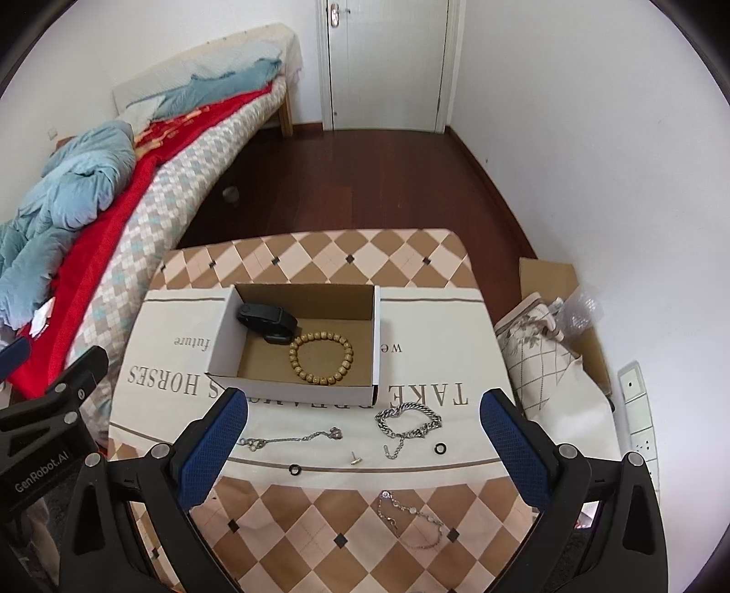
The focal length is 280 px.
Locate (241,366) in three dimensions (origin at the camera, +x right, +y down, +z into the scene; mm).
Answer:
(-155, 72, 330)

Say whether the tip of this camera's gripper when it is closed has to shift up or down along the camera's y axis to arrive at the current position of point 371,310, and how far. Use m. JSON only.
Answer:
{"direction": "up", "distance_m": 0.036}

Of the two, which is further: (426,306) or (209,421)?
(426,306)

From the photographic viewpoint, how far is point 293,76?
4.523 ft

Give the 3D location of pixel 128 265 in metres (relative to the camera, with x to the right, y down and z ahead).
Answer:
(-0.493, -0.094, 0.433)

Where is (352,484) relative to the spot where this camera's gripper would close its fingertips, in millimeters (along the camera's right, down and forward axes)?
(-12, 149, 129)

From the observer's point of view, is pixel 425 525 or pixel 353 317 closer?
pixel 425 525

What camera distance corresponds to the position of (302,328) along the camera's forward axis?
0.363 meters

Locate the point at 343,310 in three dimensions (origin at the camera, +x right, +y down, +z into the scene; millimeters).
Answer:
(-25, 0, 355)

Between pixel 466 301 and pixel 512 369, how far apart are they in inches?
14.36

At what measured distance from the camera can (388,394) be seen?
1.038 ft

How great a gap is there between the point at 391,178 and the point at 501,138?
63.3 centimetres

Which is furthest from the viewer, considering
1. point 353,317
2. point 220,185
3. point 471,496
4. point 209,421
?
point 220,185

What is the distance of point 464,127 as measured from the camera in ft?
4.953

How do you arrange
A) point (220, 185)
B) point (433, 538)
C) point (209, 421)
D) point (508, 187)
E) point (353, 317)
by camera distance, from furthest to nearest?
point (220, 185)
point (508, 187)
point (353, 317)
point (433, 538)
point (209, 421)

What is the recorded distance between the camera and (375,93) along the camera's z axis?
157.2 cm

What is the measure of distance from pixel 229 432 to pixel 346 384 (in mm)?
241

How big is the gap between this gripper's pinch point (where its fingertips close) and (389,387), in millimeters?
202

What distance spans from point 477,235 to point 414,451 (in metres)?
1.088

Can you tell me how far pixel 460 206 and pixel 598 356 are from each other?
3.108 ft

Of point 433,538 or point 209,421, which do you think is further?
point 433,538

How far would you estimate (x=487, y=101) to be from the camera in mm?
1123

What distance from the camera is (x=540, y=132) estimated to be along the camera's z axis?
766mm

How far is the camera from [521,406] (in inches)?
23.25

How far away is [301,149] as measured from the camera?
161.7 centimetres

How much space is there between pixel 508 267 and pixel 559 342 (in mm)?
475

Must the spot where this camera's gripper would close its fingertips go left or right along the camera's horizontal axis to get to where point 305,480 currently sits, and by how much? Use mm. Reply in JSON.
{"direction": "left", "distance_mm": 63}
